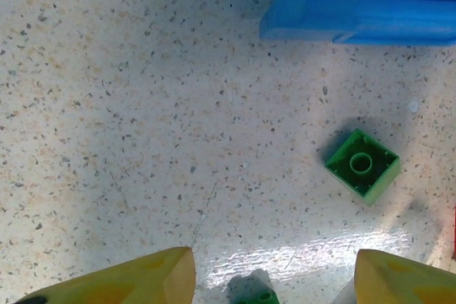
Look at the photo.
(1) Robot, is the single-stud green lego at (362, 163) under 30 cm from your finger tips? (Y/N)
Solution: Y
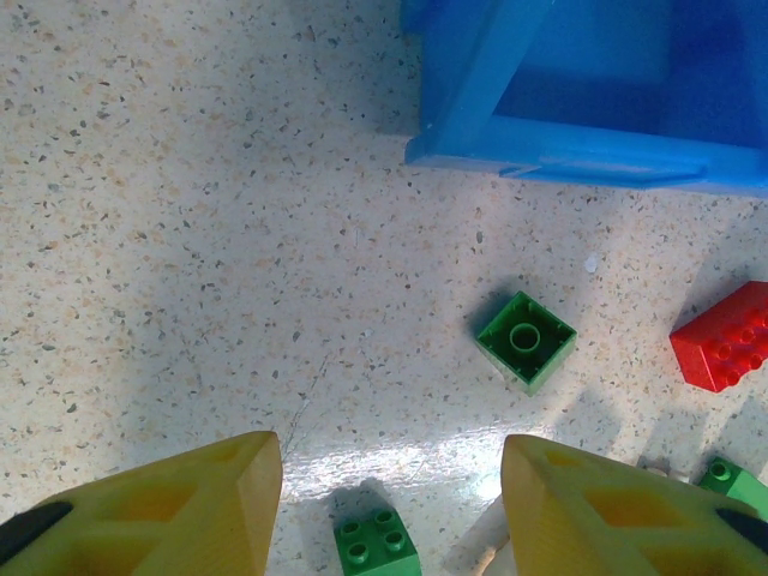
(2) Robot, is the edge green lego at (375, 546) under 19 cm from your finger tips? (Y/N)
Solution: Y
